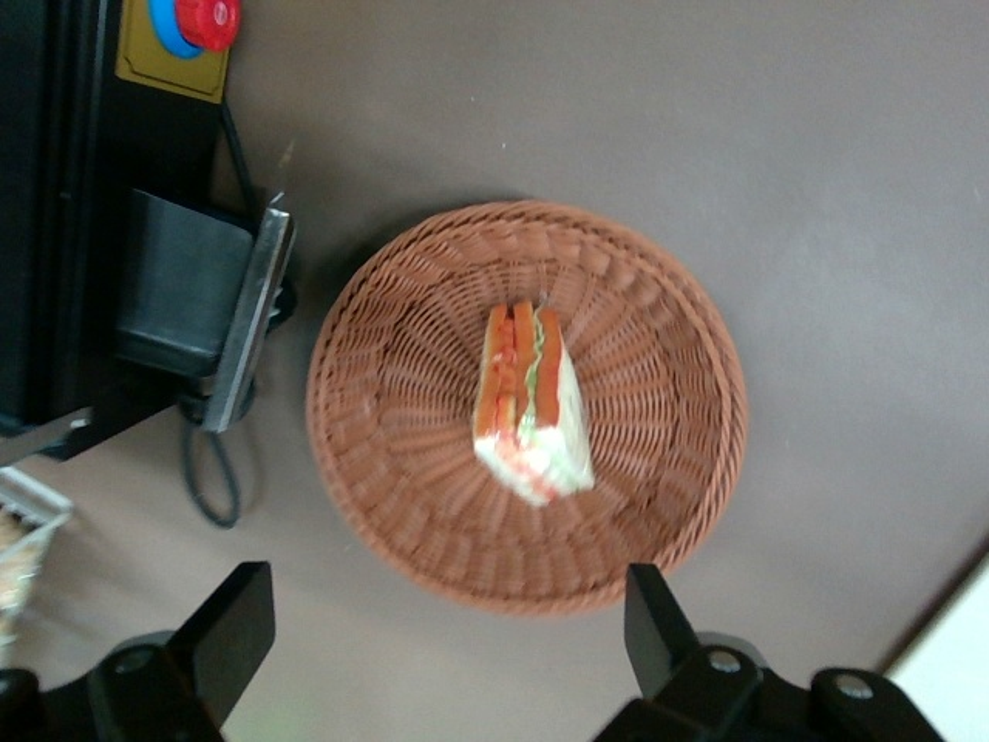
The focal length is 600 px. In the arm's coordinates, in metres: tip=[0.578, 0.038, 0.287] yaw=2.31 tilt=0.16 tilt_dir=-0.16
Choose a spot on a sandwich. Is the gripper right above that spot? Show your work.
Sandwich: at (530, 428)
Where the gripper would land: (516, 388)
Error right in the picture ≈ 0.010 m
Error up in the picture ≈ -0.014 m
Picture right, in the arm's axes = (cos(yaw), sin(yaw)) = (cos(2.31), sin(2.31)) = (-0.674, 0.739)
Picture up, in the arm's axes = (-sin(yaw), cos(yaw)) = (-0.739, -0.674)
Move = error right × picture right + error up × picture up = 0.010 × (-0.674, 0.739) + (-0.014) × (-0.739, -0.674) = (0.004, 0.017) m
Target = tip + move = (0.578, 0.038) + (0.004, 0.017) = (0.582, 0.055) m
Distance to move = √(0.004² + 0.017²) = 0.017 m
Lined up (within 0.02 m)? 0.017 < 0.02, so yes
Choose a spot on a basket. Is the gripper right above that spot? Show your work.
Basket: at (396, 356)
Where the gripper would land: (516, 388)
Error right in the picture ≈ -0.097 m
Error up in the picture ≈ -0.006 m (as if seen from straight overhead; perspective puts the point's pixel above the landing spot)
Picture right, in the arm's axes = (cos(yaw), sin(yaw)) = (cos(2.31), sin(2.31)) = (-0.674, 0.739)
Picture up, in the arm's axes = (-sin(yaw), cos(yaw)) = (-0.739, -0.674)
Move = error right × picture right + error up × picture up = -0.097 × (-0.674, 0.739) + (-0.006) × (-0.739, -0.674) = (0.070, -0.068) m
Target = tip + move = (0.578, 0.038) + (0.070, -0.068) = (0.648, -0.030) m
Distance to move = √(0.070² + (-0.068)²) = 0.098 m
Lined up (within 0.02 m)? 0.098 ≥ 0.02, so no
